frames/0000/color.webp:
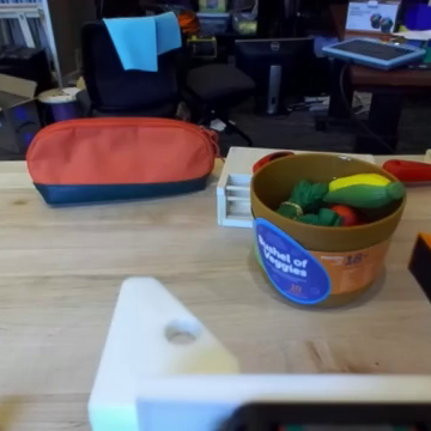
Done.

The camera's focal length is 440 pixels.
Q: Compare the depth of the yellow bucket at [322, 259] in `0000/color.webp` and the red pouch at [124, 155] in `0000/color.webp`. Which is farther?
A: the red pouch
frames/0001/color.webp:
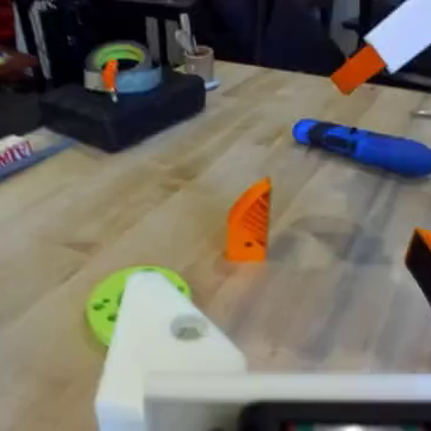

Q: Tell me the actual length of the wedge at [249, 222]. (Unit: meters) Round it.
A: around 0.08m
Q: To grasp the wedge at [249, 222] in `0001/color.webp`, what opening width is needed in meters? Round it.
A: around 0.04m
